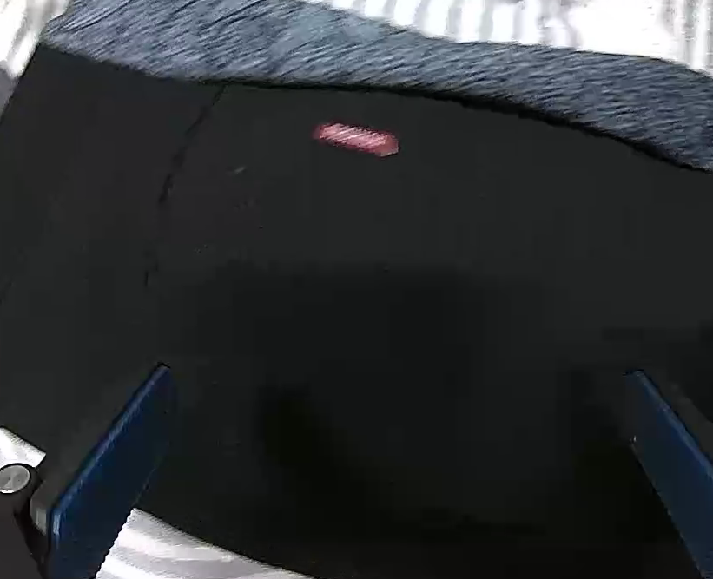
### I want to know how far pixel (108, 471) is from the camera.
8.5 centimetres

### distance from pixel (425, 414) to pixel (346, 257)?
5.4 centimetres

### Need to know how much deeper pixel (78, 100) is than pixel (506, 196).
2.7 centimetres

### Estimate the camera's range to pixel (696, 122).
15.6 centimetres

